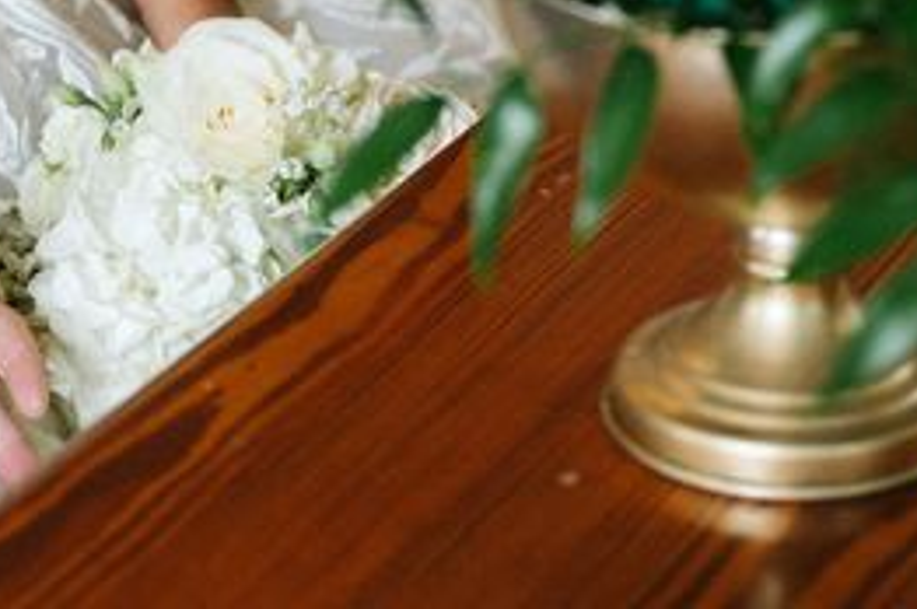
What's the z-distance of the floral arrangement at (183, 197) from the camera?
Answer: 2.04 m
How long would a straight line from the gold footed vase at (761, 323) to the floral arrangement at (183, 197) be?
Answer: 0.35 m
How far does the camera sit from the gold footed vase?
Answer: 1.77 m
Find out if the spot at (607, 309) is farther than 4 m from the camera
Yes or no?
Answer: No
